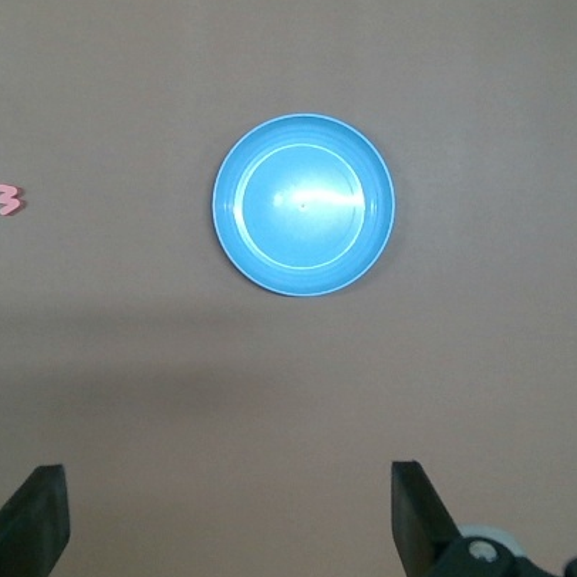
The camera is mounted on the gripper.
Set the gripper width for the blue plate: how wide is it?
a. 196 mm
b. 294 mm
a
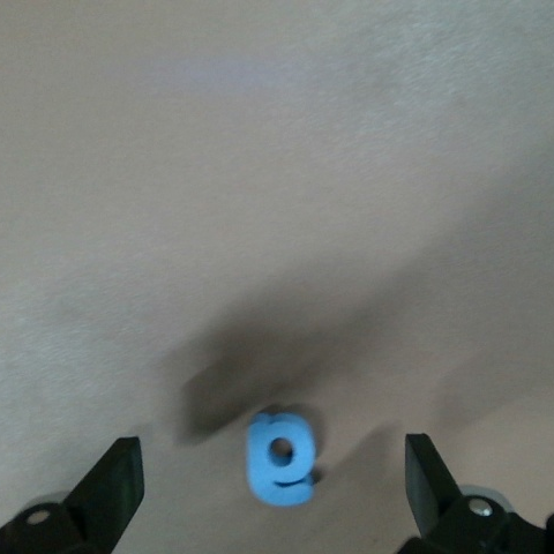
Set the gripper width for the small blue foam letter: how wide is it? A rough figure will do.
24 mm
